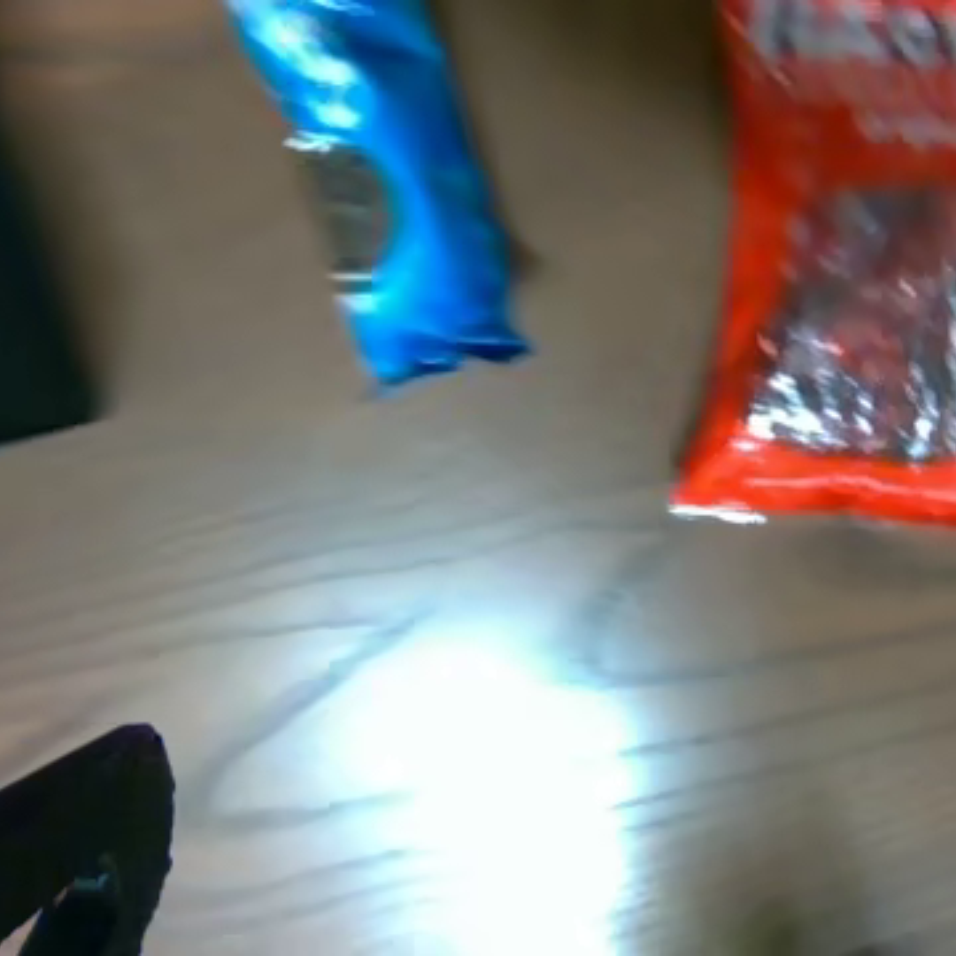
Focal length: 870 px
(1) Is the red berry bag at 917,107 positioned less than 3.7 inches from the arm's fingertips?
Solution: nope
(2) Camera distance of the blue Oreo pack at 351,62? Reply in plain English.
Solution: Maybe 8.2 inches.
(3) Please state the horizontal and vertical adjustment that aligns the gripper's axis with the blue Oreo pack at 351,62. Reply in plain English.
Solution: Move 2.2 inches to the left and 3.0 inches up.
